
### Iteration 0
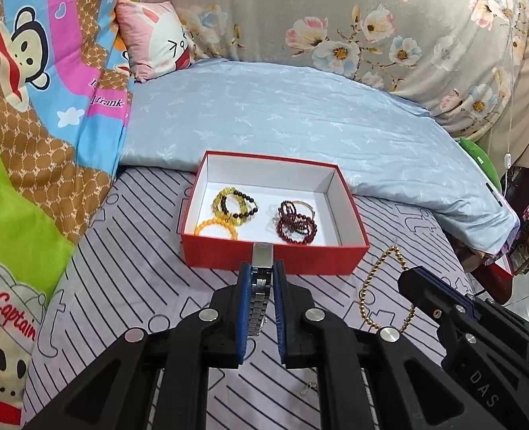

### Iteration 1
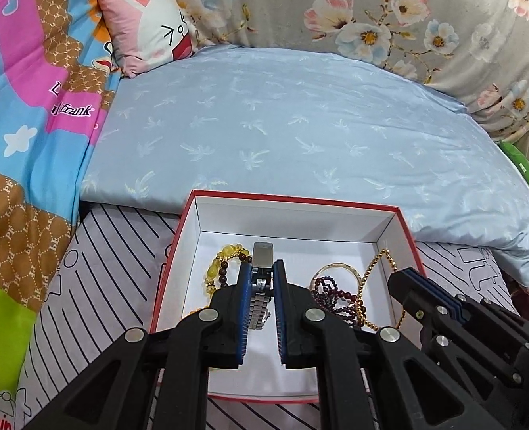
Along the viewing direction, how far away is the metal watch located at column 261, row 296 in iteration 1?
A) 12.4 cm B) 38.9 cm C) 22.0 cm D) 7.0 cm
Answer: A)
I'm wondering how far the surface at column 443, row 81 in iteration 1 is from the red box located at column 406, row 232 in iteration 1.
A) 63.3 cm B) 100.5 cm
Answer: B)
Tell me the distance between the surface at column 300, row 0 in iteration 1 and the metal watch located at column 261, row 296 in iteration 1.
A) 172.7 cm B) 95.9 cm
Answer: B)
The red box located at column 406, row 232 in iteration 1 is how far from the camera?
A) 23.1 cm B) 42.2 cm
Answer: A)
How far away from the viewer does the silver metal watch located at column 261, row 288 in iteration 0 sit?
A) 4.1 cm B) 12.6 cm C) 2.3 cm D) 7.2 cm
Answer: B)
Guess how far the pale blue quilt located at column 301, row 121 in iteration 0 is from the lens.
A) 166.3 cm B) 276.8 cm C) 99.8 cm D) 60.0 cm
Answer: D)
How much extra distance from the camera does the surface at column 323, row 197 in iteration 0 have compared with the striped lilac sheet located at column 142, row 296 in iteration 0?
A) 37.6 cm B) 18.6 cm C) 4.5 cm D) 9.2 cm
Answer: B)
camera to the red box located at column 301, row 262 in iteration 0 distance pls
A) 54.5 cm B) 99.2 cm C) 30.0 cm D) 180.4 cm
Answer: C)
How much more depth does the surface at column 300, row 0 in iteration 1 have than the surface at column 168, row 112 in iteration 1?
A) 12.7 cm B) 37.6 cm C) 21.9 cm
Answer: C)
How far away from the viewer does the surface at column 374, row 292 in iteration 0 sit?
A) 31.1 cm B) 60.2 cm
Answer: A)
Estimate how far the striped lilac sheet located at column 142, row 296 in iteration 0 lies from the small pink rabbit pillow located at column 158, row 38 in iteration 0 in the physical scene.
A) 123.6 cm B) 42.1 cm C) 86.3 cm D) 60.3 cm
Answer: C)
